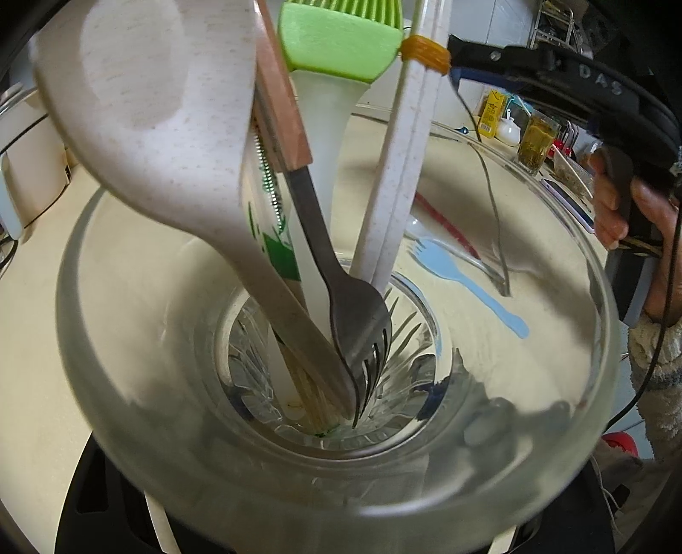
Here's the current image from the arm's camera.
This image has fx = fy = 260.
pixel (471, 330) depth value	146 millimeters
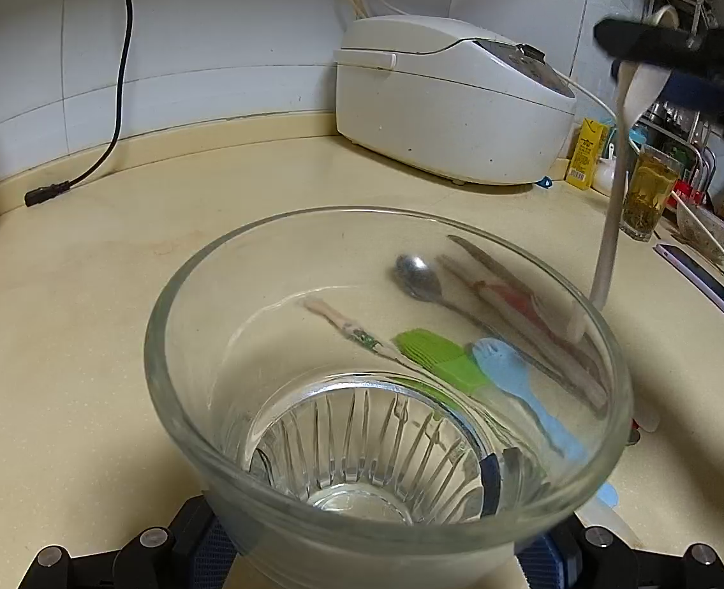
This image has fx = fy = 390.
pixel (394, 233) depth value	131 millimeters
